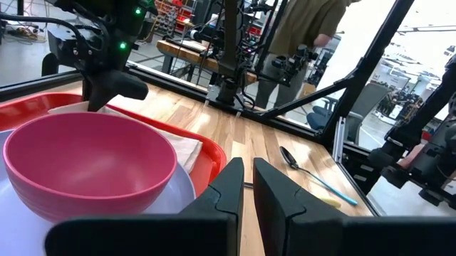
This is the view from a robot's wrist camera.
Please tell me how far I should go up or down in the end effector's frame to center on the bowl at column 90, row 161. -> 8.0 centimetres down
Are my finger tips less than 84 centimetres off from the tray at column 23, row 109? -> yes
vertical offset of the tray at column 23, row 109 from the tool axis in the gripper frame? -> 4.3 centimetres down
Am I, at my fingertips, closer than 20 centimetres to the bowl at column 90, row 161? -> no
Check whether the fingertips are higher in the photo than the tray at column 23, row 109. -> no
